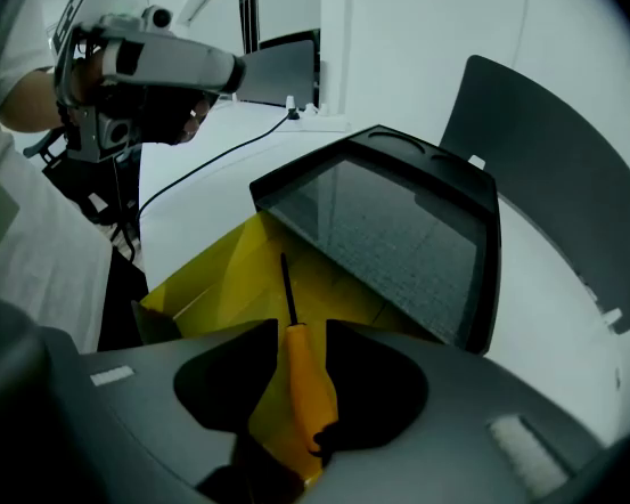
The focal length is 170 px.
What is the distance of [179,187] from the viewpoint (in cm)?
26.2

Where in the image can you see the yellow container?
[214,279]

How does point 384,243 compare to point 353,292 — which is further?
point 353,292

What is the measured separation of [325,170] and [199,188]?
234 mm

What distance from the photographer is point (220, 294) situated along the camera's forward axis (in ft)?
0.520

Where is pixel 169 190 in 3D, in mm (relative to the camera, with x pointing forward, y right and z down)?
(257, -285, -116)

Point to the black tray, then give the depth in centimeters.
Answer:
(391, 222), 13.9 centimeters

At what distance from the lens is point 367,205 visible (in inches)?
5.90

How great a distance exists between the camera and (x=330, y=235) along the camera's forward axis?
0.131 metres

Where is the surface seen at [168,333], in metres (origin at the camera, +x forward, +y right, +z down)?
(0.116, -0.128, 0.076)

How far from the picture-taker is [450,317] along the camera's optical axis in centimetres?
9.6

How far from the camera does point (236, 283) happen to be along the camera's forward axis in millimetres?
166

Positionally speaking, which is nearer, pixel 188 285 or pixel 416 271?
pixel 416 271

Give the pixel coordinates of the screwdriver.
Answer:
(302, 375)

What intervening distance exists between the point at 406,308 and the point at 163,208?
0.364 m

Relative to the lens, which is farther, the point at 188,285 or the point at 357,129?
the point at 357,129

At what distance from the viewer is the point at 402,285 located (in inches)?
4.29

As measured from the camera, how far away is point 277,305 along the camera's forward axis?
0.518 feet

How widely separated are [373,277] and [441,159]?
21.0 centimetres

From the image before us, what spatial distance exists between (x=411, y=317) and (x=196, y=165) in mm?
451
